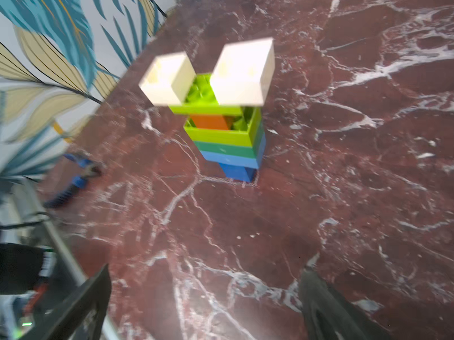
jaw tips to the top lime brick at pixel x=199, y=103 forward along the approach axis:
0.091 meters
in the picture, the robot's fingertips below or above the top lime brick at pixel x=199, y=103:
below
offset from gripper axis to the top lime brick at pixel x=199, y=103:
0.004 meters to the left / 0.063 meters up
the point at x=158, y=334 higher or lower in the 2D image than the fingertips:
lower
